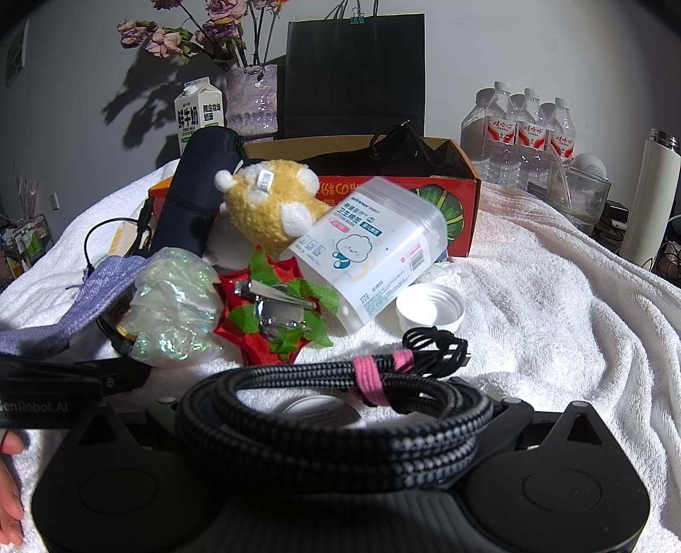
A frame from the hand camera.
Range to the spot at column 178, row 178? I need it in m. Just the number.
0.232
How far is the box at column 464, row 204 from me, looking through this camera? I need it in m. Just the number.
0.227
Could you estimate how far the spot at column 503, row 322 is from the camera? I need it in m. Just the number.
0.180
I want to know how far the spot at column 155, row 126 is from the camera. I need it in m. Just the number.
0.680
